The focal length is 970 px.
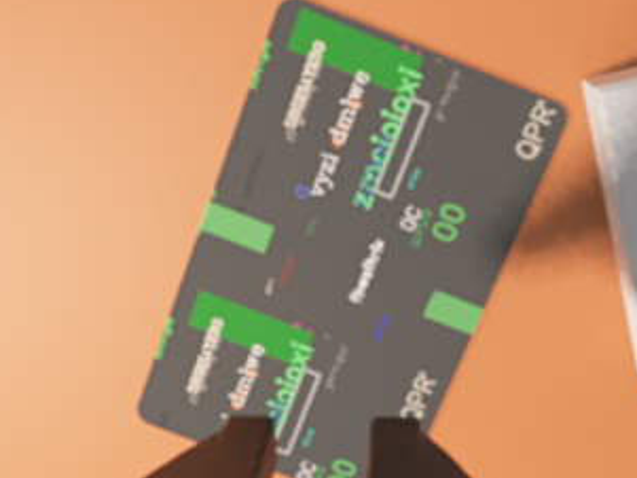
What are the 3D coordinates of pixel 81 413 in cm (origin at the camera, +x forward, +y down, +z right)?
(19.2, 3.4, -4.6)

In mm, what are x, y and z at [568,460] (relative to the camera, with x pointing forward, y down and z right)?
(183, 42, 48)

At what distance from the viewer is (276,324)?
18.2 cm

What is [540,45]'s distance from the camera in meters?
0.165

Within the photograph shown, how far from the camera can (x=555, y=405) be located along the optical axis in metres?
0.180

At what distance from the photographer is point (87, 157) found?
0.179 metres

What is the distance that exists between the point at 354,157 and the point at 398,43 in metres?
0.021

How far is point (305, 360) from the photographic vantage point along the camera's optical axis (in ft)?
0.601

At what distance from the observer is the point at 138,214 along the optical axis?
181 millimetres

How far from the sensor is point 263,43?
0.170m

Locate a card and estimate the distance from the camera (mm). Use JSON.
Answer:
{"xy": [348, 242], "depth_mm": 176}

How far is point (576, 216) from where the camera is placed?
17.1 cm
